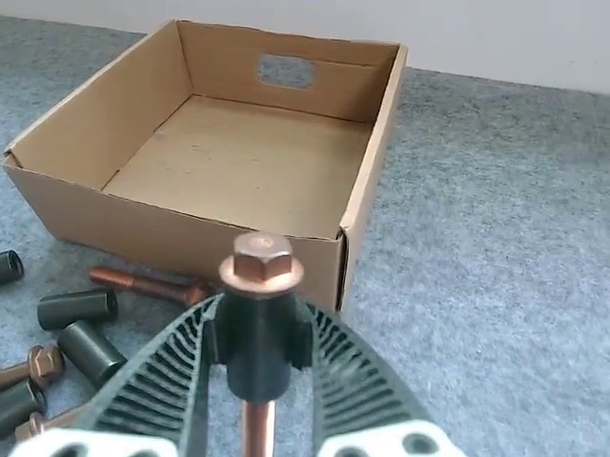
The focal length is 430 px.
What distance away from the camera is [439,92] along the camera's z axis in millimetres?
408

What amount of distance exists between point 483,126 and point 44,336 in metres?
0.353

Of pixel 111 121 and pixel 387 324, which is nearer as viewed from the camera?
pixel 387 324

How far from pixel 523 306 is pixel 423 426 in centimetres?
19.0

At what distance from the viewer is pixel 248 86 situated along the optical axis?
0.360 meters

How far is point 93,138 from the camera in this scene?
28.6 centimetres

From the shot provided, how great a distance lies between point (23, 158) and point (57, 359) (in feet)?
0.366

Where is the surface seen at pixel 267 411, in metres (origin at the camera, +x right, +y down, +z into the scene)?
(-0.013, 0.054, 0.126)

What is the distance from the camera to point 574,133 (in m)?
0.358

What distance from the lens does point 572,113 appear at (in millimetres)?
379

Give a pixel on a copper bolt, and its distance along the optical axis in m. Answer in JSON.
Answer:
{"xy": [262, 266], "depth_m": 0.103}

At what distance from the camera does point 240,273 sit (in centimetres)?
10.7

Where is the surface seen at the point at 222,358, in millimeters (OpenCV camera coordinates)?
(-24, 35, 116)

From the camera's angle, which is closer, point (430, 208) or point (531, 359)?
point (531, 359)

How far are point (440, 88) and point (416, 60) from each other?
0.122 feet

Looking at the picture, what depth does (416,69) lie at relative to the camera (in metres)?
0.438

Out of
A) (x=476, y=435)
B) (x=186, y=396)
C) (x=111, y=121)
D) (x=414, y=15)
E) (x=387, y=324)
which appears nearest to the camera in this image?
(x=186, y=396)

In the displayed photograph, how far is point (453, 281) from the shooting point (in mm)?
254

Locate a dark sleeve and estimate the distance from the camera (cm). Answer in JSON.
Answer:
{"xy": [255, 360], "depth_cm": 11.4}
